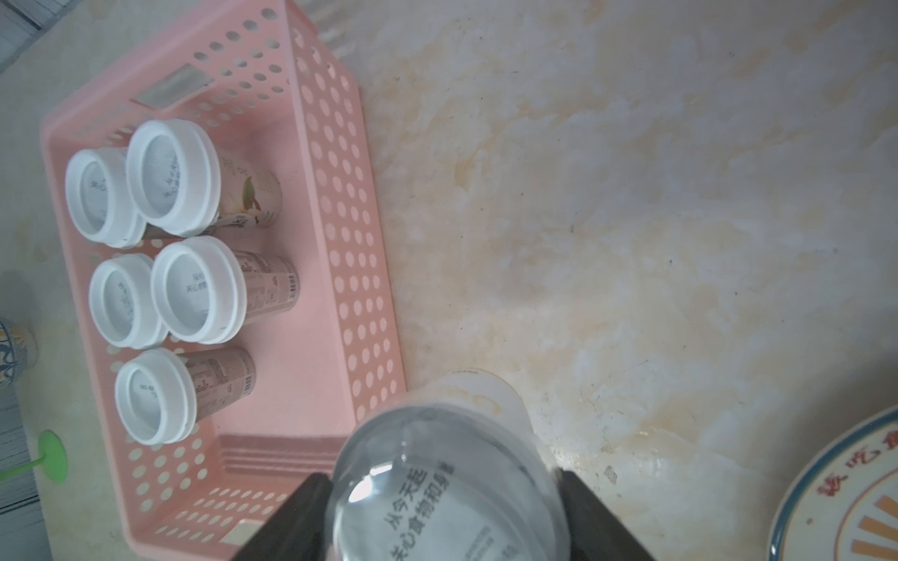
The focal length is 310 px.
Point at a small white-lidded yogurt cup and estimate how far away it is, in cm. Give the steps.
Location: (173, 388)
Endpoints: (160, 348), (203, 417)
Apparent span = sqrt((203 - 160)**2 + (417 - 348)**2) = 81 px
Physical span ~ 6.2 cm
Depth = focal length * physical span / apparent span = 310 * 6.2 / 81 = 23.7 cm
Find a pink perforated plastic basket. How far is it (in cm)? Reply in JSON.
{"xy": [201, 489], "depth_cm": 30.7}
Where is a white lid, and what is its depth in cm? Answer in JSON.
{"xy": [129, 324], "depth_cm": 25.7}
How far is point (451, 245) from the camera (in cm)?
23.3
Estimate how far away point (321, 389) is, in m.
0.286
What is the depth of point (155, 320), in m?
0.243
